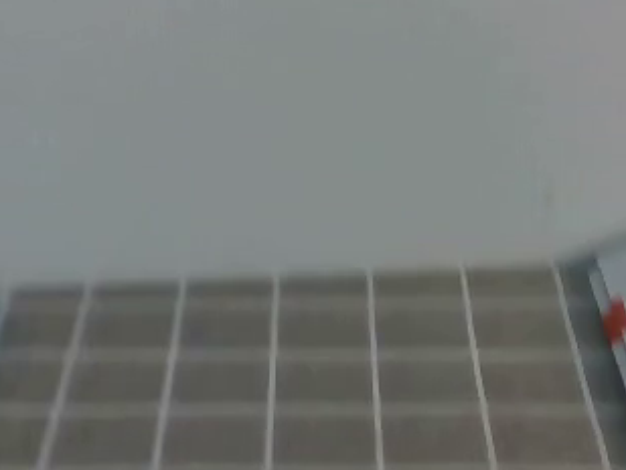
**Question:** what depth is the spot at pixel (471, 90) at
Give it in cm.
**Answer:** 57.4

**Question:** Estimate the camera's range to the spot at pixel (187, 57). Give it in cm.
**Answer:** 55.3

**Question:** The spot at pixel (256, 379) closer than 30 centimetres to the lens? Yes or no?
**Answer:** No.

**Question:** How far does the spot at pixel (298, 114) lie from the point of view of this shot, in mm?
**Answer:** 577

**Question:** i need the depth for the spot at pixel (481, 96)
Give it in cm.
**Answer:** 57.7

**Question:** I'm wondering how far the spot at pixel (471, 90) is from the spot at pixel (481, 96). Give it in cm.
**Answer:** 0.6

